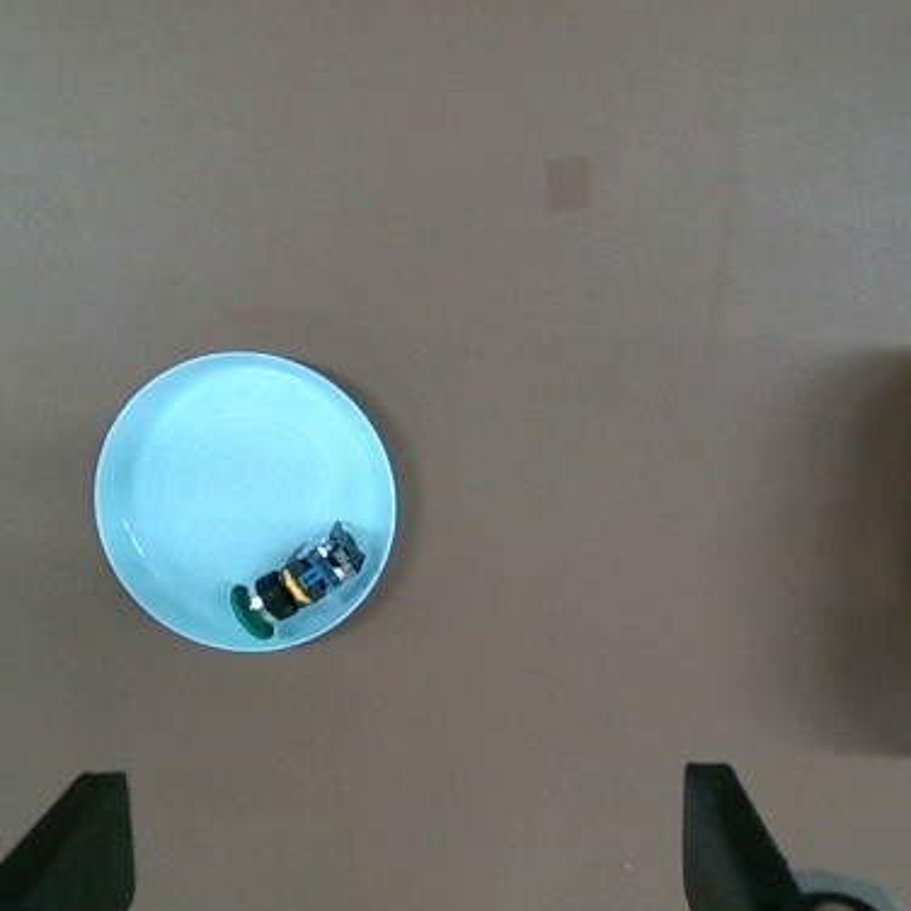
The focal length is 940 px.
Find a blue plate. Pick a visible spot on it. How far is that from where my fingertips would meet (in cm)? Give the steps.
Where the fingertips would meet: at (413, 787), depth ≈ 16.4 cm
Blue plate: at (236, 456), depth ≈ 58.1 cm
Forward = object depth − fingertip depth = 58.1 − 16.4 = 41.7 cm
Right of the fingertips ≈ -13.6 cm
Down from the fingertips ≈ -4.7 cm
Straight-line distance = √(forward² + right² + down²) = √(41.7² + (-13.6)² + (-4.7)²) = 44.1 cm
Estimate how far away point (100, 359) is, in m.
0.58
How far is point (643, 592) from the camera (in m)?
0.58
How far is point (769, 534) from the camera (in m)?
0.57
